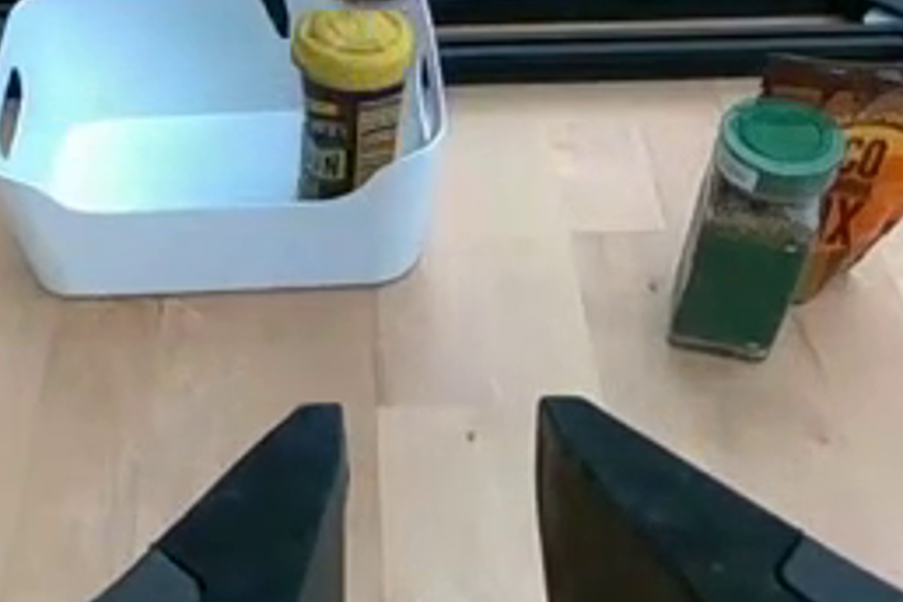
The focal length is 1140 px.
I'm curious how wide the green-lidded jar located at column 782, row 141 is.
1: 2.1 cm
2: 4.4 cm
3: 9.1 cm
2
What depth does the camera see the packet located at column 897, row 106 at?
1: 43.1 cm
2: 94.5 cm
1
